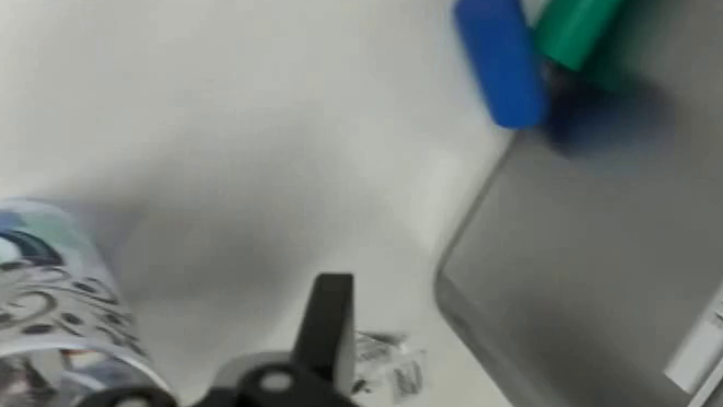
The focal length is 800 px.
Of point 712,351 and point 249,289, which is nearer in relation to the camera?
point 712,351

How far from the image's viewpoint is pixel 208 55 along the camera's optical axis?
1.086 ft

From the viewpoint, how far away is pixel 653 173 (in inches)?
12.65

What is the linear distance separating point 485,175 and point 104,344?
225 millimetres

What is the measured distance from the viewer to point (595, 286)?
12.99 inches

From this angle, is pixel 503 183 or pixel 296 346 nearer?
pixel 296 346

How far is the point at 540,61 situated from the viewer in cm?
38.5

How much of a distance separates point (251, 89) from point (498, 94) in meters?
0.109

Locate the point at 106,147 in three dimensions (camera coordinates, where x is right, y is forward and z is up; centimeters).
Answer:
(-10.2, 33.3, 2.3)

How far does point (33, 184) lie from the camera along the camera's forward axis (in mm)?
329

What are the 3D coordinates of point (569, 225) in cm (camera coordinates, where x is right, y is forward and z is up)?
(9.3, 35.2, -1.0)

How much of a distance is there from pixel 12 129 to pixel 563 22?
233 millimetres

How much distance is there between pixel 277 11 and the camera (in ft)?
1.093

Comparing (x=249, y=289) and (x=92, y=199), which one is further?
(x=249, y=289)

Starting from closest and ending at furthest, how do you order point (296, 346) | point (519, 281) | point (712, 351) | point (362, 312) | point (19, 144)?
1. point (296, 346)
2. point (712, 351)
3. point (19, 144)
4. point (519, 281)
5. point (362, 312)

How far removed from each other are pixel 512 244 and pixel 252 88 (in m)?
0.140

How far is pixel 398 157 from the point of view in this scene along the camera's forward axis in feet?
1.265

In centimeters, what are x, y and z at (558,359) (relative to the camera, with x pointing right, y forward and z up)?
(8.4, 33.6, -6.7)

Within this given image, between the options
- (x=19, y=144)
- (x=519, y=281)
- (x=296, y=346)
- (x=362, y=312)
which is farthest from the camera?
(x=362, y=312)

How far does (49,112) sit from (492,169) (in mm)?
207

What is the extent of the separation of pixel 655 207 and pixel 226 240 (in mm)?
189

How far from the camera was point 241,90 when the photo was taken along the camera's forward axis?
343 millimetres

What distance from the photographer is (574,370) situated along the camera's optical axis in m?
0.327
